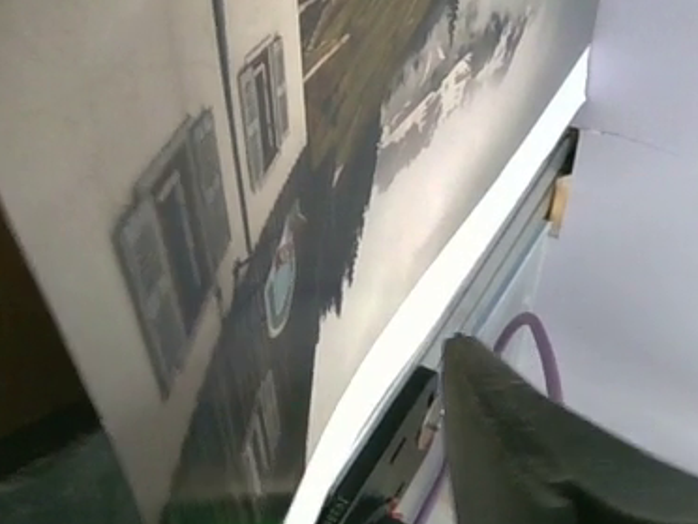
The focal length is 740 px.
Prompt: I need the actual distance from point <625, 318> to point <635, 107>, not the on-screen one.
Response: About 0.174 m apart.

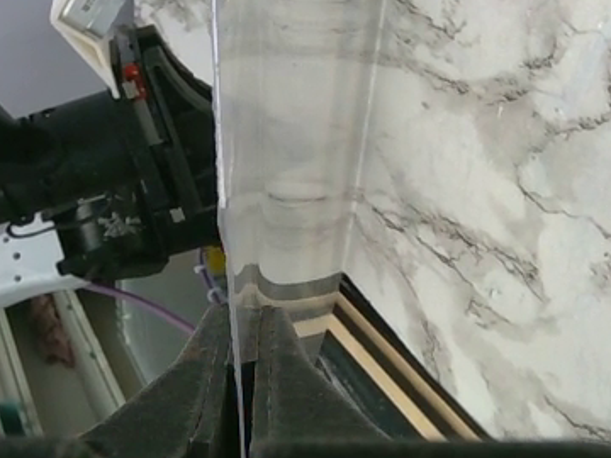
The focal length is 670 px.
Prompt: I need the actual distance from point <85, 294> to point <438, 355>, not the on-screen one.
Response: About 2.703 m apart.

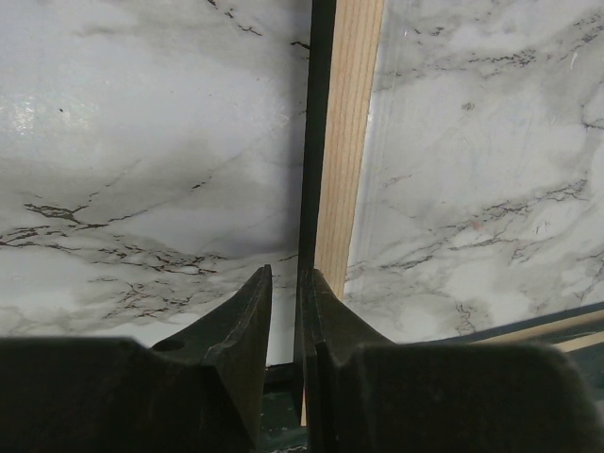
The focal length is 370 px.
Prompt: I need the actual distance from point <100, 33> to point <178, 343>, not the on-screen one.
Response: About 0.090 m apart.

